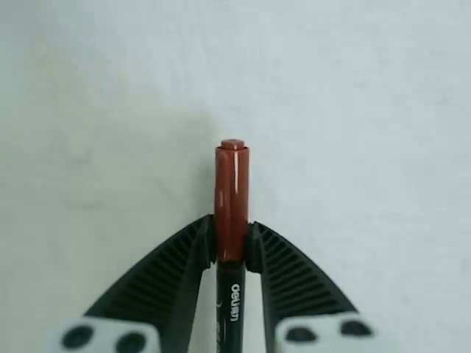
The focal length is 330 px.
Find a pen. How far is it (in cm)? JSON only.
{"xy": [231, 190], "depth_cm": 12.6}
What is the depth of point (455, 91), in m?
0.143
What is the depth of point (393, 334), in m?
0.178
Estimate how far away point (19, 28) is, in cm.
13.5
